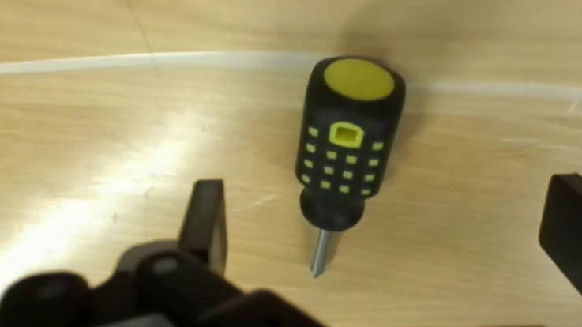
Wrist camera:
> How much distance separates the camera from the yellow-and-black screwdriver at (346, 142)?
The camera sees the yellow-and-black screwdriver at (346, 142) at a depth of 19.7 cm.
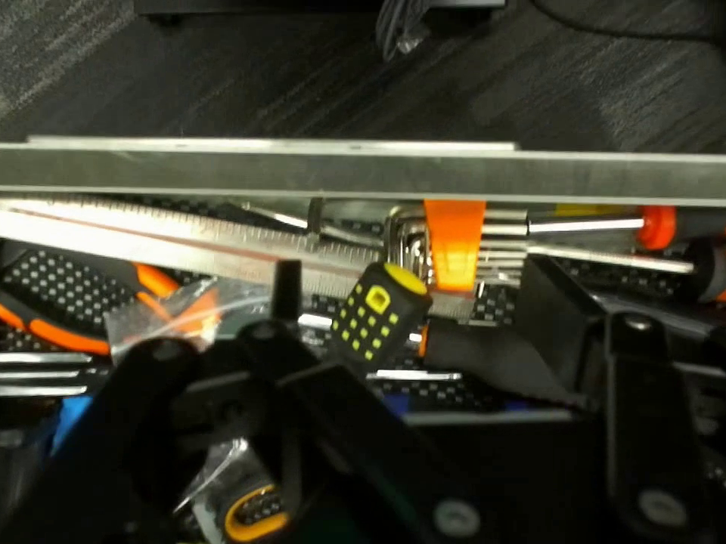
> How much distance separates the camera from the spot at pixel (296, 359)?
The camera sees the spot at pixel (296, 359) at a depth of 10.6 cm.
